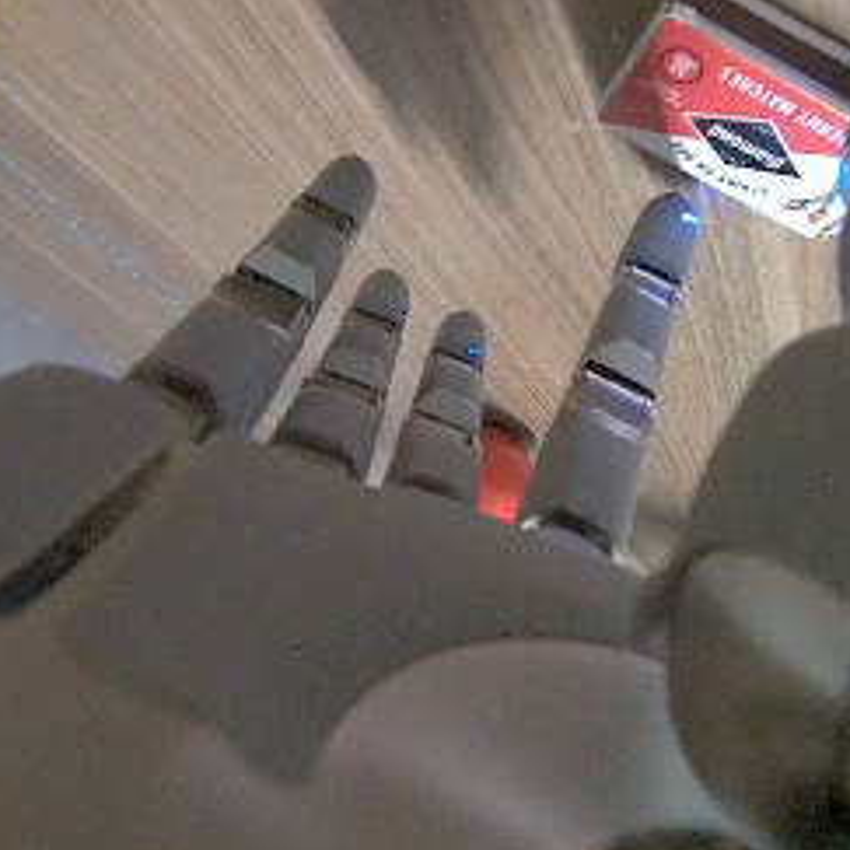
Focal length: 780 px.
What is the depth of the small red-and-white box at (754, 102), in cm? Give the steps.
Actual size ≈ 3.5 cm
Edges: (709, 182), (800, 21)
Size in the image = sqrt((800 - 709)^2 + (182 - 21)^2) = 185 px
Depth = focal length * actual size / size in the image = 780 * 3.5 / 185 = 14.8 cm
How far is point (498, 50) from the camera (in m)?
0.178
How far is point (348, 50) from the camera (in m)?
0.198
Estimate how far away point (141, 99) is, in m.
0.266
